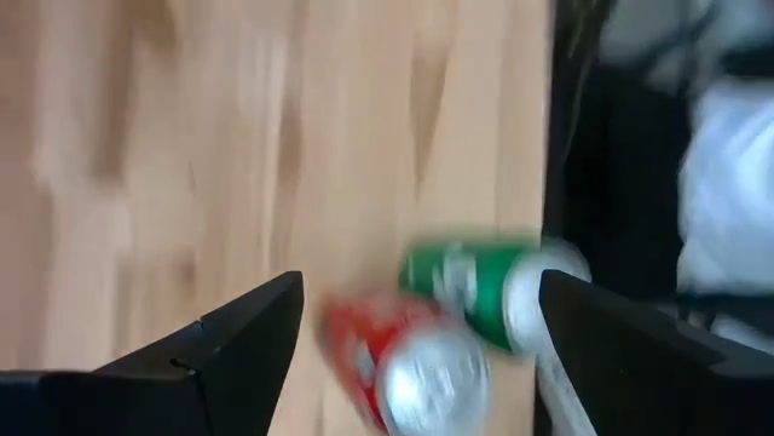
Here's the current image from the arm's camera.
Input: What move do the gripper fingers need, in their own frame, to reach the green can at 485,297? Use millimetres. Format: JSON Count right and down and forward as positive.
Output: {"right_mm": 38, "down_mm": 47, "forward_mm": 75}
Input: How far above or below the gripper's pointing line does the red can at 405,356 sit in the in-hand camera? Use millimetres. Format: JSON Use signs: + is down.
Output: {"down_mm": 56}
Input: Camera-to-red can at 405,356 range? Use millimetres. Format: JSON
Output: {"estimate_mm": 168}
